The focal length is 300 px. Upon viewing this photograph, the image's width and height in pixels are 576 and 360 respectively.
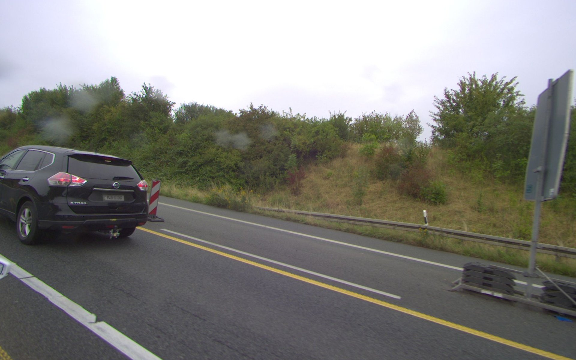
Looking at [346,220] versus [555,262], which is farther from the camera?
[346,220]

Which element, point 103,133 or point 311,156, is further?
point 103,133

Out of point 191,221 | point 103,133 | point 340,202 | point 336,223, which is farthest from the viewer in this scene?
point 103,133

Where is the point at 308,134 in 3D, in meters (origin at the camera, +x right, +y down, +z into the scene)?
(1.53, -4.03, 23.30)

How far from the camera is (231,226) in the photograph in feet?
32.4

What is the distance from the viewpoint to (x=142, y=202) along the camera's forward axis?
535cm

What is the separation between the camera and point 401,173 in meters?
17.0

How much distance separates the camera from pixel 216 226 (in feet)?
31.0

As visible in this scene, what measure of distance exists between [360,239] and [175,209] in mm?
7543

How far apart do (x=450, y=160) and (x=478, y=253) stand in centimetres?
989

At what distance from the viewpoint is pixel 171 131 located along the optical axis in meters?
31.3

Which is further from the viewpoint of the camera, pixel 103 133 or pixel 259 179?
pixel 103 133

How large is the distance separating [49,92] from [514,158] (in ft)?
221

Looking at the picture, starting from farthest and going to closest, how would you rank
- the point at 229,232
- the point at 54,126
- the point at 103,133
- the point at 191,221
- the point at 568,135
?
1. the point at 54,126
2. the point at 103,133
3. the point at 191,221
4. the point at 229,232
5. the point at 568,135

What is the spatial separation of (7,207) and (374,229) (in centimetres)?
1079

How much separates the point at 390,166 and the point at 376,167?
5.40 feet

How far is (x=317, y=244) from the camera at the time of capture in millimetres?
8631

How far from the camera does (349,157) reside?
2294 cm

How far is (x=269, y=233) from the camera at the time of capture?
31.1ft

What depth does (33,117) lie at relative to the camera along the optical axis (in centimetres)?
4958

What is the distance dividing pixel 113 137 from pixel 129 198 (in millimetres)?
34349

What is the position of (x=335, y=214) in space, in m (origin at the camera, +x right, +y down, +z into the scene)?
(2.54, 1.39, 16.38)

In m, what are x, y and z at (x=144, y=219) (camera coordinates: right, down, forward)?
(-2.61, 0.55, 5.35)
